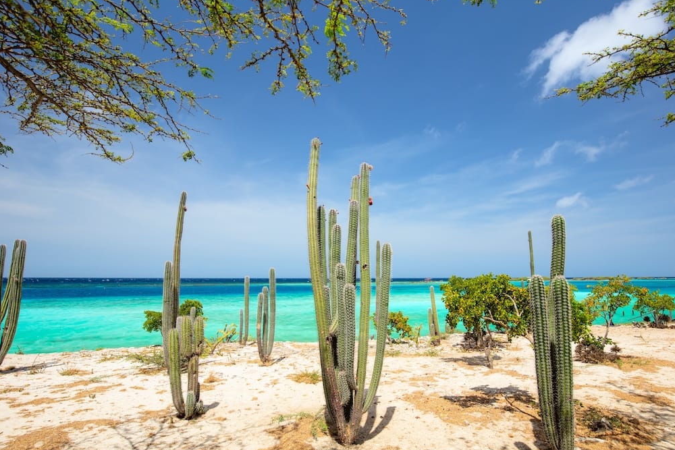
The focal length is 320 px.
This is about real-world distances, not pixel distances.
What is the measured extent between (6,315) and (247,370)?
268 inches

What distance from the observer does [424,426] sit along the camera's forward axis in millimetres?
5151

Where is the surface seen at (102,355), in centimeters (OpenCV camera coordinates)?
(-841, 473, 1224)

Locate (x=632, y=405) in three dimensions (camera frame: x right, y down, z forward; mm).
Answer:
(5519, 3379, 5539)

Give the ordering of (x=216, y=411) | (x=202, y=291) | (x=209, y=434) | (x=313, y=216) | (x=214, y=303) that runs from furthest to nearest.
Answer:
(x=202, y=291) > (x=214, y=303) > (x=216, y=411) > (x=209, y=434) > (x=313, y=216)

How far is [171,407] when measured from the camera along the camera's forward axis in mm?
6473

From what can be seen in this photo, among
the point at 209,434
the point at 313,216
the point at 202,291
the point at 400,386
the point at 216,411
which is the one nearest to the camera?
the point at 313,216

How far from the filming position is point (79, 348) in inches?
611

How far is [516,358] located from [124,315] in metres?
27.8

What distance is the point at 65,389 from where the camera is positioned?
7873 millimetres

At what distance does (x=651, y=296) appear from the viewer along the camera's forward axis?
409 inches

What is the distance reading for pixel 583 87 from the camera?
186 inches

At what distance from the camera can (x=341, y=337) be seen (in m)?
4.54

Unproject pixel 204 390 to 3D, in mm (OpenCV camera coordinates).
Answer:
(-3023, 3813, 7593)

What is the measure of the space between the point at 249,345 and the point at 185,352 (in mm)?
8220

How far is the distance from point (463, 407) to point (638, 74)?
6.12 m

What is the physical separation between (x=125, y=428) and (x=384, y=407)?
14.5 ft

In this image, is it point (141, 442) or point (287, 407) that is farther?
point (287, 407)

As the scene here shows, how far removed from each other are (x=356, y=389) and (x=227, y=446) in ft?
6.79

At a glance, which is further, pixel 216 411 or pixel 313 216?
pixel 216 411

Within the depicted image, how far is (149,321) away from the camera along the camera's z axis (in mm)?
12742

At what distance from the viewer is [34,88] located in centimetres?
286

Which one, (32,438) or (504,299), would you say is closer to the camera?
(32,438)
